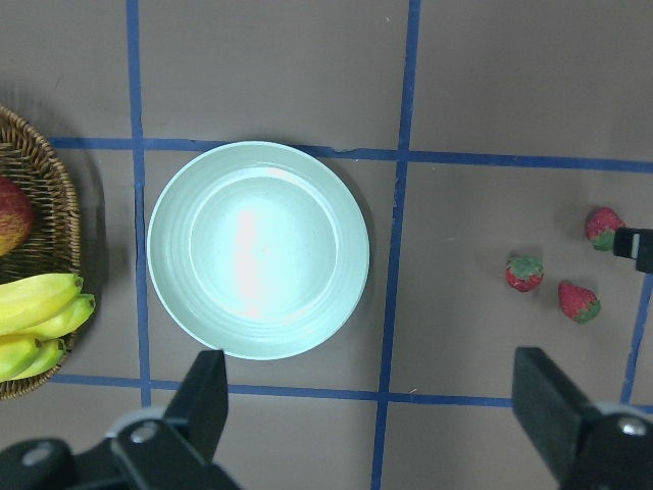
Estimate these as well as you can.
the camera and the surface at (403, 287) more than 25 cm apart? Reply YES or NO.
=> YES
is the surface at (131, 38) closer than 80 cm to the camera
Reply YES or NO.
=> YES
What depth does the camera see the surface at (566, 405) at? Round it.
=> 11 cm
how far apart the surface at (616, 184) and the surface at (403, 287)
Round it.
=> 21 cm
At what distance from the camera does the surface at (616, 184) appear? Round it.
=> 43 cm
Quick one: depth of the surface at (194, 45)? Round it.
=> 41 cm
